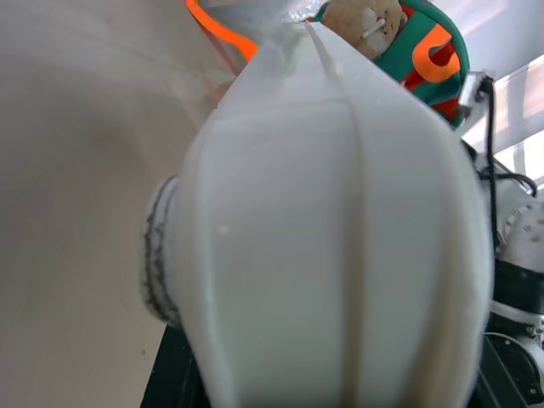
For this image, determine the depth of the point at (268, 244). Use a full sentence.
The camera is separated from the point at (268, 244) by 61 mm.
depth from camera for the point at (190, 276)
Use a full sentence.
The depth at the point at (190, 276) is 64 mm.
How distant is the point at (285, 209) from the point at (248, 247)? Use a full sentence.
Measured in 3D, the distance from the point at (248, 247) to the point at (285, 209) is 10 mm.
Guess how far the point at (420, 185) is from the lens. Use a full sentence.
Seen from the camera, the point at (420, 185) lies at a depth of 61 mm.
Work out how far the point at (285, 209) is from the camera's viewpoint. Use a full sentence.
Along the camera's viewing axis, the point at (285, 209) is 61 mm out.
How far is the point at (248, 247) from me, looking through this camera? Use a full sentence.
In this image, the depth of the point at (248, 247) is roughly 62 mm.
